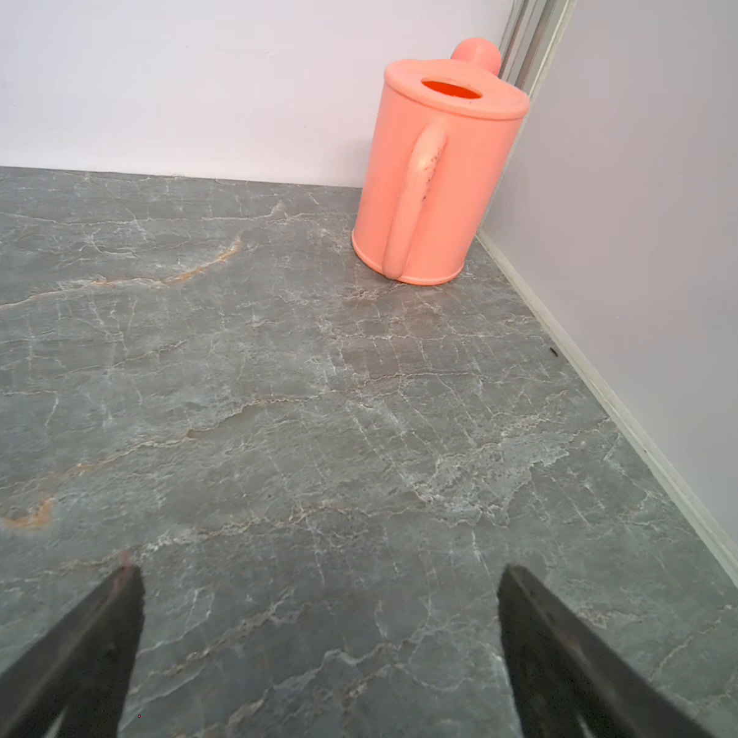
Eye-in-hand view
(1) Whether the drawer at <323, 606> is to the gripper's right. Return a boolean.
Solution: I'd need a view that shows the drawer, and this one doesn't.
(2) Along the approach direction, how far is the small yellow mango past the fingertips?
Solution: I can't see the small yellow mango here.
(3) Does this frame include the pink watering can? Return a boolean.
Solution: True
